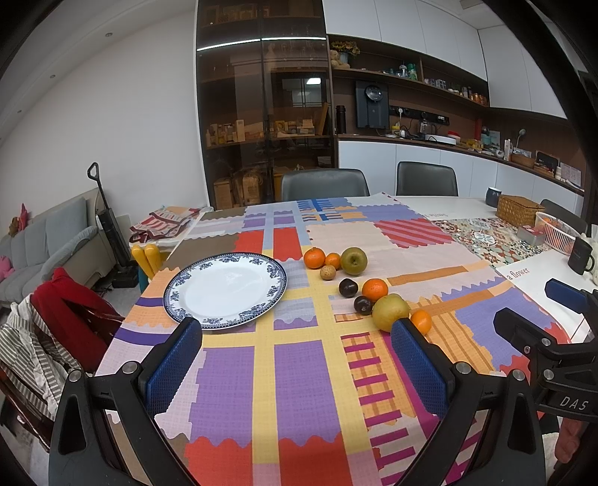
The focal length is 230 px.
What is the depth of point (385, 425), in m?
0.167
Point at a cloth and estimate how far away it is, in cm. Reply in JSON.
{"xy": [167, 221], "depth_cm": 141.6}
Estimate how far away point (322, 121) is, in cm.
127.6
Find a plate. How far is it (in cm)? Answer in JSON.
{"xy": [225, 291], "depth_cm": 37.7}
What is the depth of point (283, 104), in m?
1.289
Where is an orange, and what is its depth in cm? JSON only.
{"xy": [374, 289], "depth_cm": 31.7}
